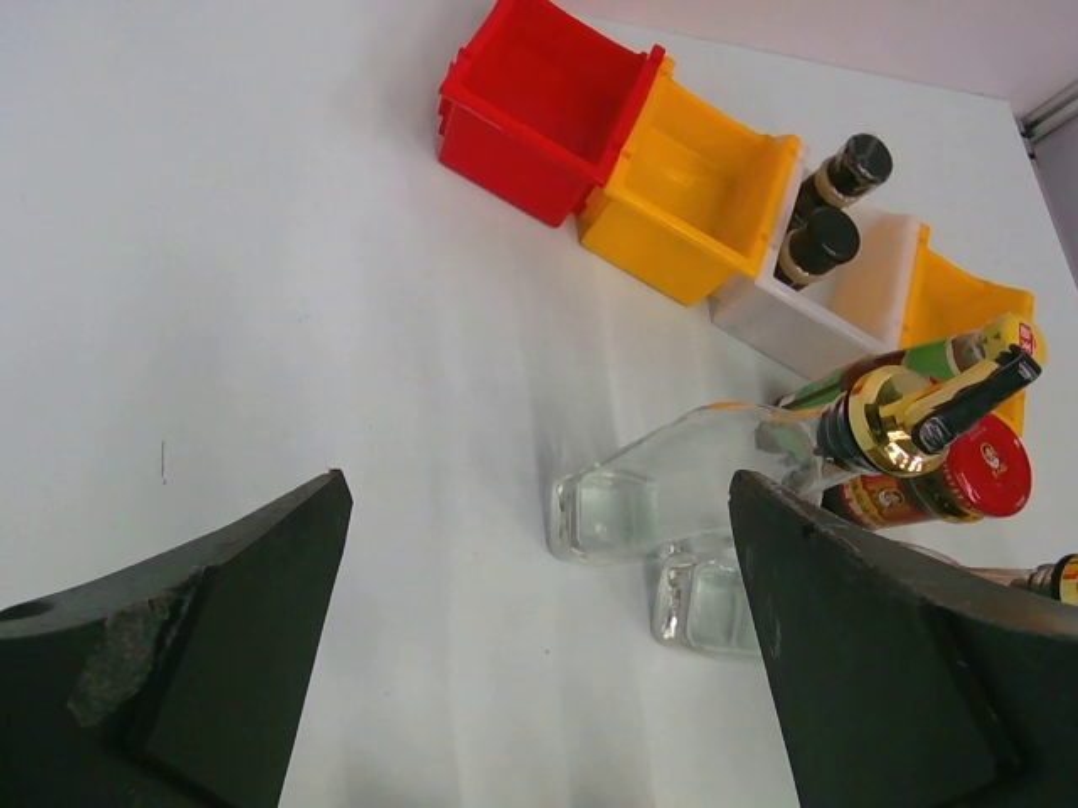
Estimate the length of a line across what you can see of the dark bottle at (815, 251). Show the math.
Physical size ≈ 3.7 cm
Edge pixels: (797, 228), (831, 270)
Size in pixels = √((831 − 797)² + (270 − 228)²) = 54 px
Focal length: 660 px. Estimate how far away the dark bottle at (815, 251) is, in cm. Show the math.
Depth = focal length × physical size / size in pixels = 660 × 3.7 / 54 = 45.2 cm
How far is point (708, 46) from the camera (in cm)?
61.5
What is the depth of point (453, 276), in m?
0.46
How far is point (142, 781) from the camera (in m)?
0.08
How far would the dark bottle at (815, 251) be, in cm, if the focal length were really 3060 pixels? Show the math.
Depth = focal length × physical size / size in pixels = 3060 × 3.7 / 54 = 209.7 cm
